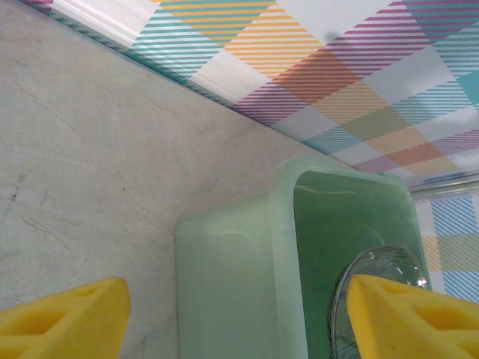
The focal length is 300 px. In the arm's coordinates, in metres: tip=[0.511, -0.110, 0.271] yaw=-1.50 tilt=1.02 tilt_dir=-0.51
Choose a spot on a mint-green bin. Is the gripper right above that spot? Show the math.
Mint-green bin: pixel (263, 258)
Spot straight below the gripper: (57, 287)
Error right in the image ≈ 0.103 m
Error up in the image ≈ 0.020 m
Image right, in the arm's axes = (cos(yaw), sin(yaw)) = (cos(-1.50), sin(-1.50)) = (0.071, -0.997)
Image up, in the arm's axes = (-sin(yaw), cos(yaw)) = (0.997, 0.071)
Move = error right × image right + error up × image up = 0.103 × (0.071, -0.997) + 0.020 × (0.997, 0.071) = (0.027, -0.101) m
New position = tip + move = (0.511, -0.110) + (0.027, -0.101) = (0.538, -0.211) m
Distance to move = √(0.027² + (-0.101)²) = 0.105 m
Lined up (within 0.02 m)? 0.105 ≥ 0.02, so no
